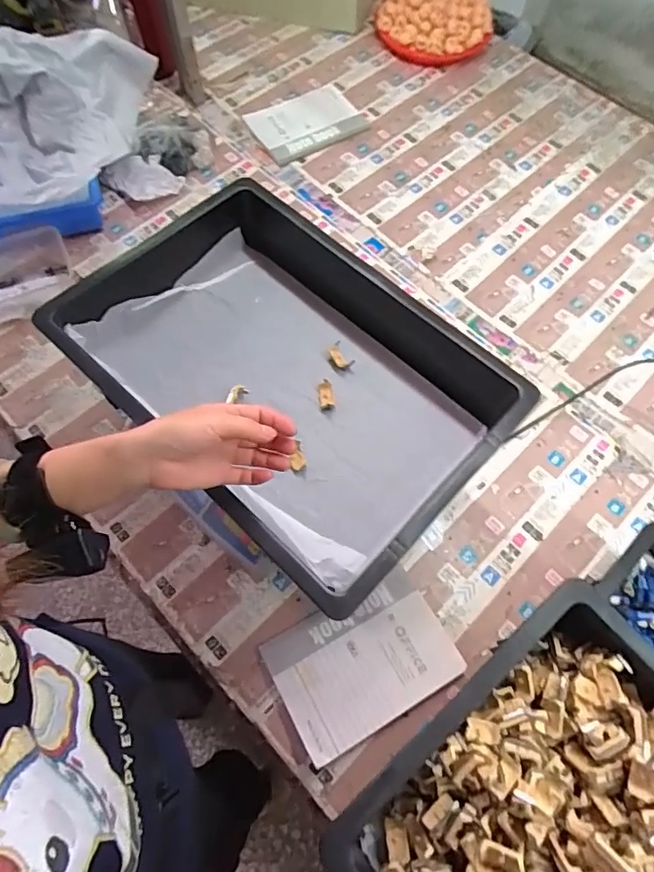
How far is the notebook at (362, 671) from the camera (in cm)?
60.8
